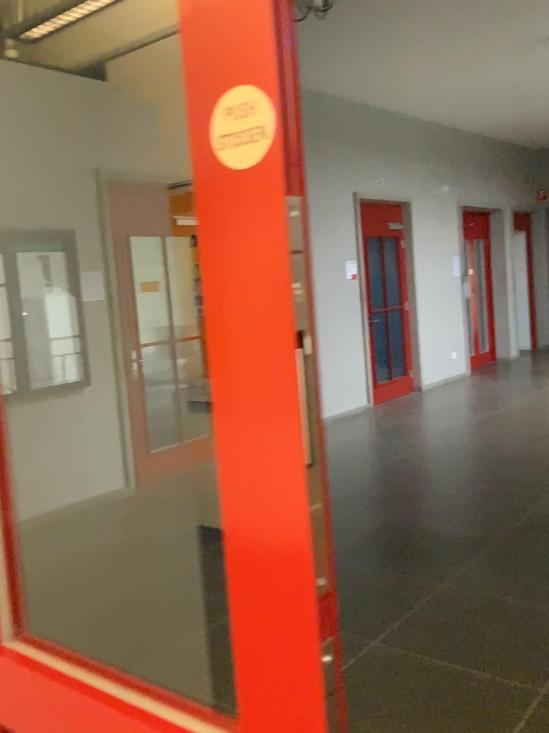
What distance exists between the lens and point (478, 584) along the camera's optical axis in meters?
3.56

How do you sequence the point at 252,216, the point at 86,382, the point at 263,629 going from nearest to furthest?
1. the point at 252,216
2. the point at 263,629
3. the point at 86,382

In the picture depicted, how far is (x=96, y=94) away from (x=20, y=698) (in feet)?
3.34

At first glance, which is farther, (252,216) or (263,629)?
(263,629)

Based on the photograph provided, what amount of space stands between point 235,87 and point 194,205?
0.33 ft

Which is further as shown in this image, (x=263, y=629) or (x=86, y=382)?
(x=86, y=382)

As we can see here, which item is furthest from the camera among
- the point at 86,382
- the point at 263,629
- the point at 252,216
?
the point at 86,382

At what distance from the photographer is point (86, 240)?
1.34 metres

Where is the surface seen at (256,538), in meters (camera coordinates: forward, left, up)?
(0.59, 0.01, -0.14)

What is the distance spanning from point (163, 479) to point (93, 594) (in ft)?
0.84

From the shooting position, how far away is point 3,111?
1178 millimetres

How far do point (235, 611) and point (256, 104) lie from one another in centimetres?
40

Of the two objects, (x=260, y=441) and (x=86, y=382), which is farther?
(x=86, y=382)

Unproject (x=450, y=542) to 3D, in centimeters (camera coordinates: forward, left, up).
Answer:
(411, -97, -97)

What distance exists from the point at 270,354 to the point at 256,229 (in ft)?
0.31

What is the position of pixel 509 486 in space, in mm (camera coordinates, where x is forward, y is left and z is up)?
(5072, -1597, -815)

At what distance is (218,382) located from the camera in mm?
598

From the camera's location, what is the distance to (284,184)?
54 centimetres

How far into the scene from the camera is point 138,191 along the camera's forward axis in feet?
4.72

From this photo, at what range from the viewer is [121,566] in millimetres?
1409

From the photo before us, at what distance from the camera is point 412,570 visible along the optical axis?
148 inches

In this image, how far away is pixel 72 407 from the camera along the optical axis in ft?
4.32

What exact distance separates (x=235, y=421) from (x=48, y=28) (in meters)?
3.27
